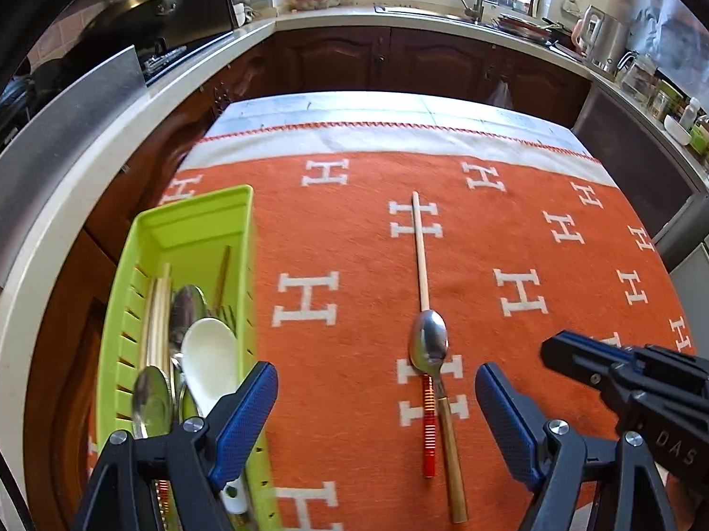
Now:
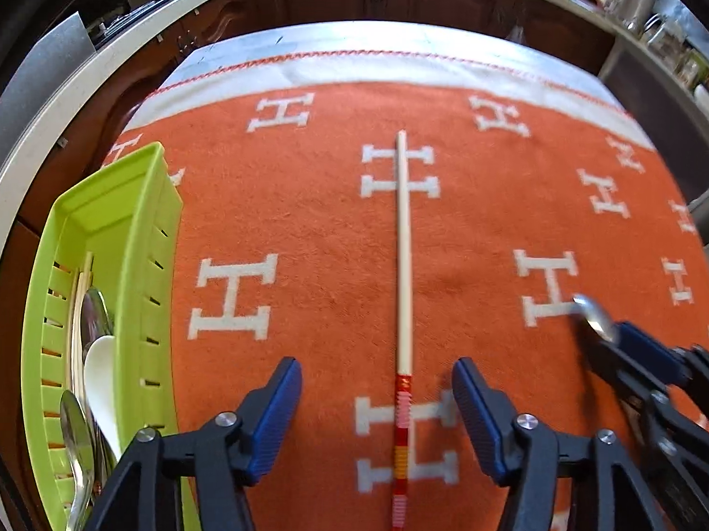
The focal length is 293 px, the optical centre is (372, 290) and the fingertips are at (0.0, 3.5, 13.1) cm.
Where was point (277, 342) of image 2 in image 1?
[343, 326]
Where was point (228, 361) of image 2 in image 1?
[306, 340]
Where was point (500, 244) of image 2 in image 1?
[485, 266]
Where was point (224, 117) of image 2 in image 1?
[279, 171]
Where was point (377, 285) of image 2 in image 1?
[406, 291]
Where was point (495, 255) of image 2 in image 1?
[481, 272]
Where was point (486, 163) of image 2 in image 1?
[473, 212]
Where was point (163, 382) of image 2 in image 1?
[255, 354]
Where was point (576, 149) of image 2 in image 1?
[543, 196]
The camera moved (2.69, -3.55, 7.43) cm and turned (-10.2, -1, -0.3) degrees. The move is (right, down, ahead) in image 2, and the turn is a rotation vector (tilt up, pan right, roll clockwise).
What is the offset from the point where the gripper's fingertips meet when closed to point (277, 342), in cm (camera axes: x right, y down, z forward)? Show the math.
Match in image 1: (343, 326)
Lens distortion: small
Without the rotation = (343, 326) rotated by (10.2, 1, 0.3) degrees = (348, 273)
Shift in x = 348 − 277 = 71 px
Pixels from centre = 348 − 372 = -24 px
Depth = (focal length × move right − pixels from centre × move ahead) ÷ shift = (293 × 2.69 − (-24) × 7.43) ÷ 71 = (788.17 − (-178.32)) ÷ 71 = 966.49 ÷ 71 = 13.6 cm
Right of the camera ≈ -4.6 cm
Down from the camera ≈ 2.5 cm
From the fingertips = (right, down, depth) − fingertips = (-4.6, 2.5, 13.6) − (0.0, 3.5, 13.1) = (-4.6, -1.0, 0.5) cm
Between the fingers? maybe
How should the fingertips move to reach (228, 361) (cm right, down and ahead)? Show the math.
Match in image 1: (306, 340)
Lens distortion: too large to triangulate
Depth ≈ 12.6 cm
Right of the camera ≈ -6.9 cm
Down from the camera ≈ 3.4 cm
From the fingertips = (right, down, depth) − fingertips = (-6.9, 3.4, 12.6) − (0.0, 3.5, 13.1) = (-6.9, -0.1, -0.5) cm
Between the fingers? no
